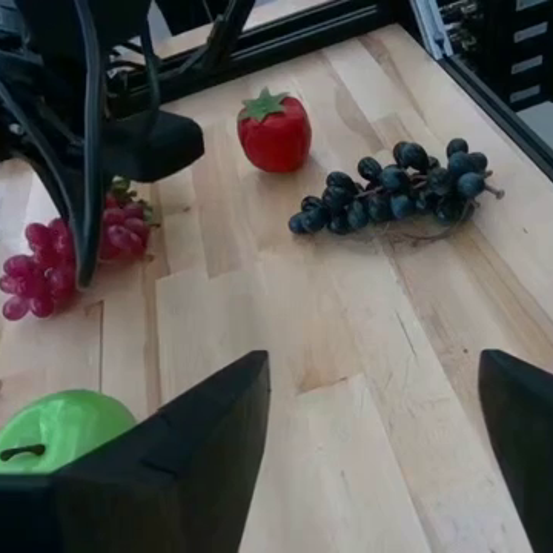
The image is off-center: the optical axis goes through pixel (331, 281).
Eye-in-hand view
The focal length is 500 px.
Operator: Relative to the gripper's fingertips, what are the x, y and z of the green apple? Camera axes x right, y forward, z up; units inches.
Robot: (-5.6, 5.7, -2.1)
